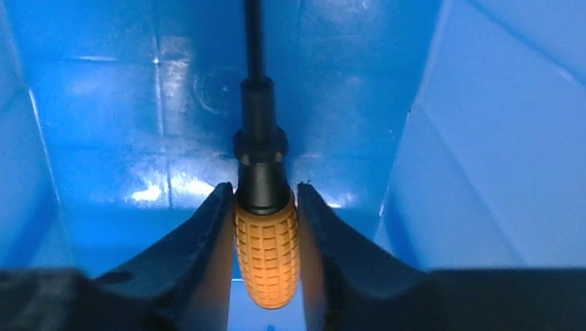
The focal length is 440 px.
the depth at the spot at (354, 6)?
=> In camera coordinates, the spot at (354, 6) has a depth of 0.129 m.
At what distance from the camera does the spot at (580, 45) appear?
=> From the look of it, the spot at (580, 45) is 0.085 m from the camera.
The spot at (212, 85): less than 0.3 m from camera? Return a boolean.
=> True
